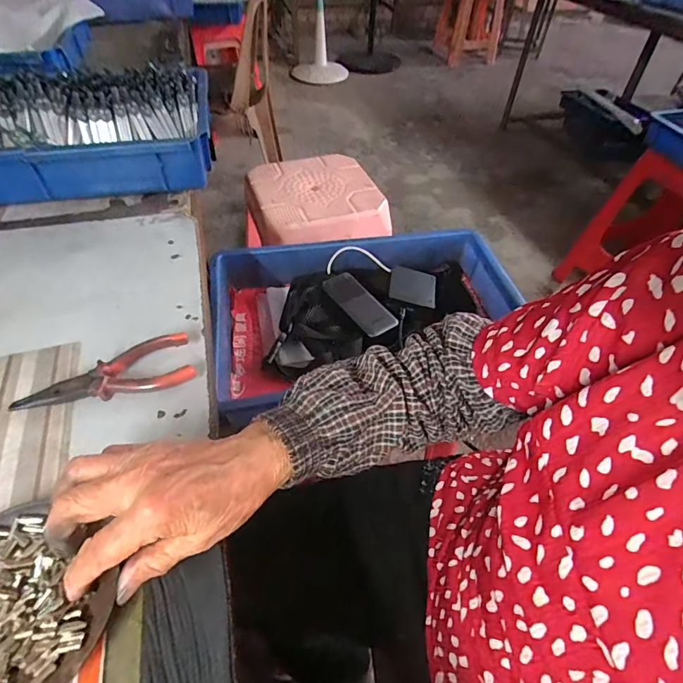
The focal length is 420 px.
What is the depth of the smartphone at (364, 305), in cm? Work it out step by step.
Opposite edges: (330, 276), (386, 332)
Actual span parallel to the image plane ≈ 11.8 cm
Span in the image = √((386 - 330)² + (332 - 276)²) = 79 px
Depth = focal length · actual span / span in the image = 420 · 11.8 / 79 = 62.7 cm
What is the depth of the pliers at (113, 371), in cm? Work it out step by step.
Opposite edges: (15, 410), (185, 365)
Actual span parallel to the image plane ≈ 15.6 cm
Span in the image = √((185 - 15)² + (410 - 365)²) = 176 px
Depth = focal length · actual span / span in the image = 420 · 15.6 / 176 = 37.2 cm
